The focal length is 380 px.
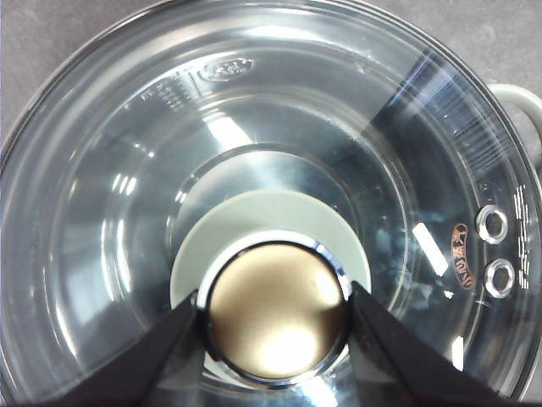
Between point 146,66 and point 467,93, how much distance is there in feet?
0.461

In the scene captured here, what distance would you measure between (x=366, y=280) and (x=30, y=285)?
14.4cm

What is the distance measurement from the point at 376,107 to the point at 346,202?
90mm

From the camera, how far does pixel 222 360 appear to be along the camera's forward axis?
0.341 feet

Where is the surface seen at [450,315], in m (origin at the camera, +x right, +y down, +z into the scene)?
(0.089, 0.059, 0.203)

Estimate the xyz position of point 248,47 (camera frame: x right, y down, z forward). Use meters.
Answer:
(-0.015, -0.071, 0.175)

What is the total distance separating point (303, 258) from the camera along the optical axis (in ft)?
0.349

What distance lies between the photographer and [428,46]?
0.165 meters

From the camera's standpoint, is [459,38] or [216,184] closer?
[216,184]

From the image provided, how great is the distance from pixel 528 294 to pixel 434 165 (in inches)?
2.85

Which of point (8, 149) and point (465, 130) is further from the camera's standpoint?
point (465, 130)

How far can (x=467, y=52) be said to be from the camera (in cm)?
31.1

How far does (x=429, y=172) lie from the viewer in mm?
201

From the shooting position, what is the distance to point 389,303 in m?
0.262

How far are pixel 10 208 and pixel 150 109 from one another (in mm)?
73

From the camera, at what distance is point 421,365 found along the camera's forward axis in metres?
0.076

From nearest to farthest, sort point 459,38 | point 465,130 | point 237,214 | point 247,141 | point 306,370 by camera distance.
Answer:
point 306,370
point 237,214
point 465,130
point 247,141
point 459,38

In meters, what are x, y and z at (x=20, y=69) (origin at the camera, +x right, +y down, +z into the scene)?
(-0.198, -0.101, 0.291)

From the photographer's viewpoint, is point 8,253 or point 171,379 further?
point 8,253

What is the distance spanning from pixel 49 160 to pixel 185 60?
73 mm

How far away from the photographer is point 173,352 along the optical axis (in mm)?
82

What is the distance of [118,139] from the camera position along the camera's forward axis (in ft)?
0.620

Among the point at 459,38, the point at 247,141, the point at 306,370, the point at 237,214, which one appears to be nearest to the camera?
the point at 306,370
